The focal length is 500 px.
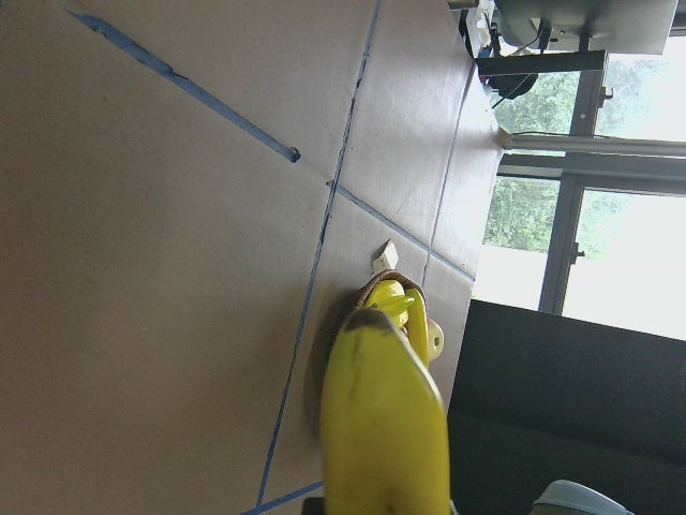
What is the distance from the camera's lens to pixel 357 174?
66.6 centimetres

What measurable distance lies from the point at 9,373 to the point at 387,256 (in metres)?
0.55

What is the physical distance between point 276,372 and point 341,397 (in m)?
0.46

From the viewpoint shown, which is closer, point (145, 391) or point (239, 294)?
point (145, 391)

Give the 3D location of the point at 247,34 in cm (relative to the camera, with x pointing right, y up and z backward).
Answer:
(-8.6, 20.1, -44.5)

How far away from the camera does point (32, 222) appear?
0.31 metres

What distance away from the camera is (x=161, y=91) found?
0.38m

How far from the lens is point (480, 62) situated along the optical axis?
1.18 metres

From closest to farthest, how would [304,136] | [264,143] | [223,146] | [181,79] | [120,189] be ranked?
[120,189]
[181,79]
[223,146]
[264,143]
[304,136]

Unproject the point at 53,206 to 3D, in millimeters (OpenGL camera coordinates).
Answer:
(-186, 34, -318)

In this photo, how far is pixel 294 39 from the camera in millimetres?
504

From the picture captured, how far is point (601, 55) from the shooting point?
3.492 ft

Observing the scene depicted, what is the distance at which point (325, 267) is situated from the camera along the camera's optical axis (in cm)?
63.1

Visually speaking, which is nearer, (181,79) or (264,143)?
(181,79)

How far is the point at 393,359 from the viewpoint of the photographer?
0.13 m

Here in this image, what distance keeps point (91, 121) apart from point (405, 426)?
308mm

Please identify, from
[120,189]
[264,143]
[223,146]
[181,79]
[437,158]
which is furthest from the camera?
[437,158]

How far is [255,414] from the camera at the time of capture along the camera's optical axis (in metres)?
0.55

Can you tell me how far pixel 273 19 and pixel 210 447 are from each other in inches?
16.45

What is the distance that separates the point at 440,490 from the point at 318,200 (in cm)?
49.0

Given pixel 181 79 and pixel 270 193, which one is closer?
pixel 181 79

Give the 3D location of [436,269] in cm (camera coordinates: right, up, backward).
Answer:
(19.2, -2.0, -102.6)

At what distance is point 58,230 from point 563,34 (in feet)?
3.74
